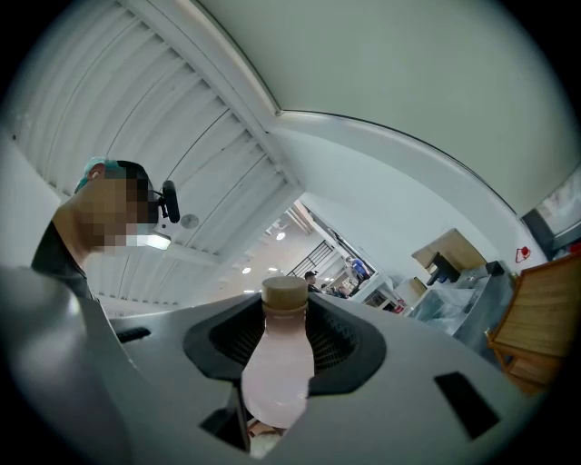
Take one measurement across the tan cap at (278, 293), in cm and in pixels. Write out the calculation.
Actual size ≈ 3.1 cm
Opposite edges: (261, 293), (307, 293)
Apparent size = 307 − 261 = 46 px
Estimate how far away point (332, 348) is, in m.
0.068
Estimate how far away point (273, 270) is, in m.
6.424
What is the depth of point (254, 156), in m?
1.678
